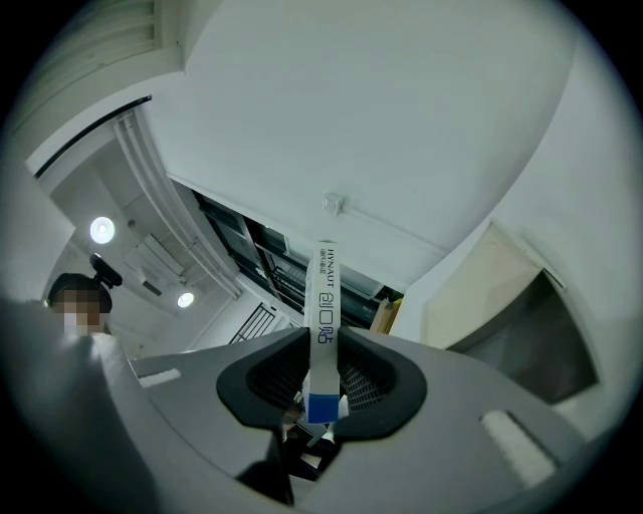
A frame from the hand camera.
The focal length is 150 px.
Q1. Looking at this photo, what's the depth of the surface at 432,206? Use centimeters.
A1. approximately 46.1 centimeters

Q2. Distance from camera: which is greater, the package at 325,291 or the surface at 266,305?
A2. the surface at 266,305

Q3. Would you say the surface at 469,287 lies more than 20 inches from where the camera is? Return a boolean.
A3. false

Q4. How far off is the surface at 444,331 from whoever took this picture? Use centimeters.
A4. approximately 19.8 centimeters

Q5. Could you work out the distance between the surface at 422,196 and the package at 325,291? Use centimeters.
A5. approximately 52.1 centimeters

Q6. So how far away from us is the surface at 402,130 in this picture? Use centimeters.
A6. approximately 35.4 centimeters

